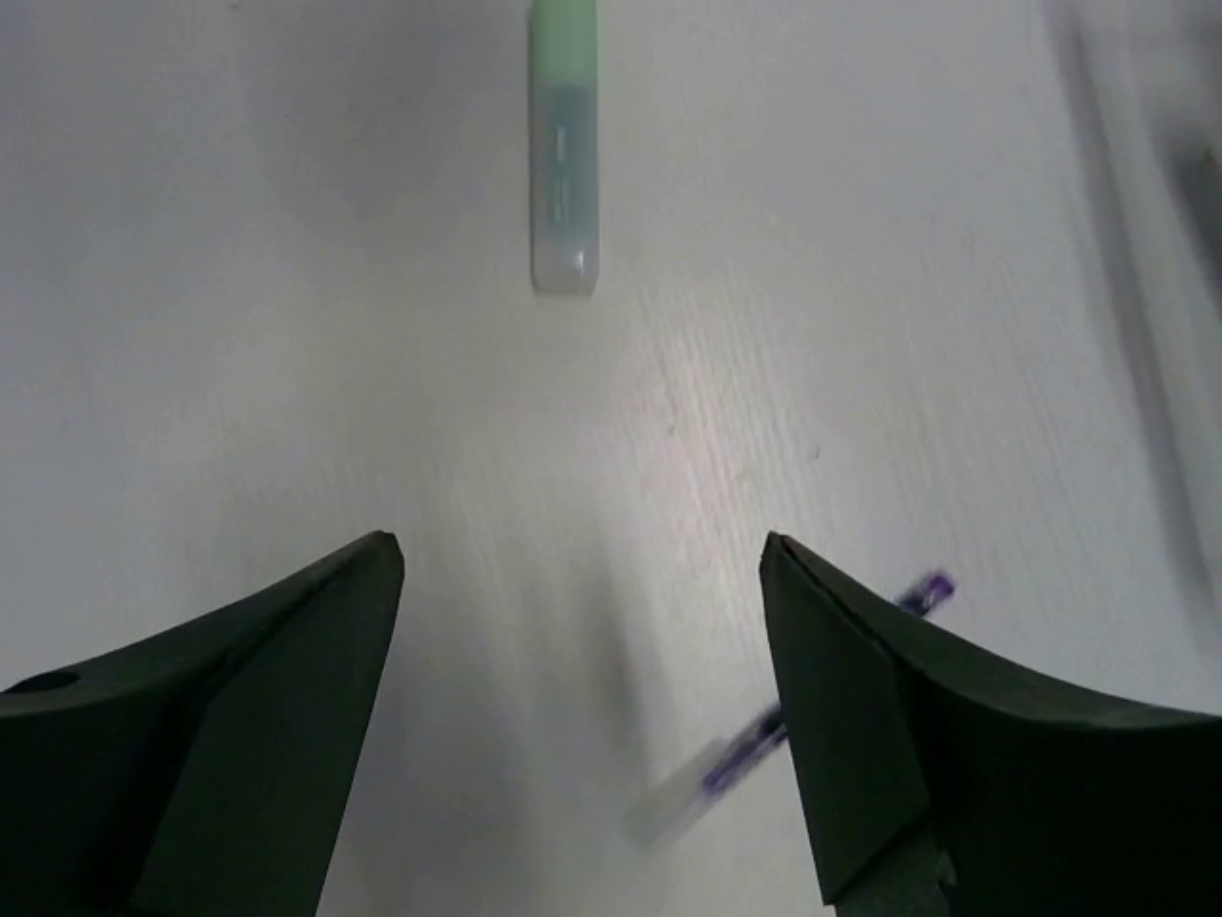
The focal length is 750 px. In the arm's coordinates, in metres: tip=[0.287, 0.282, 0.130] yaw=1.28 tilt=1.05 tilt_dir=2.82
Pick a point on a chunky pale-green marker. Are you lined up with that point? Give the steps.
Chunky pale-green marker: at (569, 142)
Going straight down, the gripper lands at: (576, 571)
Error right in the image ≈ -0.004 m
Error up in the image ≈ 0.161 m
Image right, in the arm's axes = (cos(yaw), sin(yaw)) = (cos(1.28), sin(1.28)) = (0.287, 0.958)
Image up, in the arm's axes = (-sin(yaw), cos(yaw)) = (-0.958, 0.287)
Move = error right × image right + error up × image up = -0.004 × (0.287, 0.958) + 0.161 × (-0.958, 0.287) = (-0.155, 0.042) m
Target = tip + move = (0.287, 0.282) + (-0.155, 0.042) = (0.132, 0.324) m
Distance to move = √((-0.155)² + 0.042²) = 0.161 m
Lined up (within 0.02 m)? 0.161 ≥ 0.02, so no
